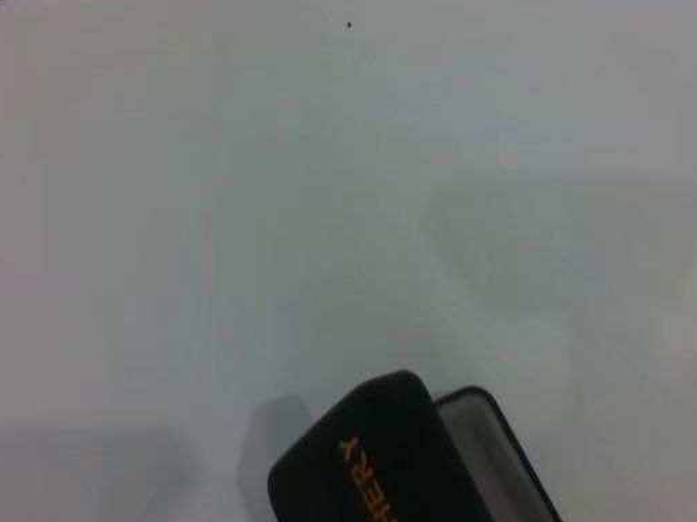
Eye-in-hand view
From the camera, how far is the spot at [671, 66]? Looks like 36.8 cm.
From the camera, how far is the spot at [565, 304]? Looks like 31.0 cm.
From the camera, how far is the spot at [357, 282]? Looks like 30.5 cm.
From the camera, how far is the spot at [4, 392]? Looks like 27.3 cm.
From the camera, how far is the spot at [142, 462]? Looks like 26.7 cm.
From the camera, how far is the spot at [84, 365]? Looks like 28.0 cm.
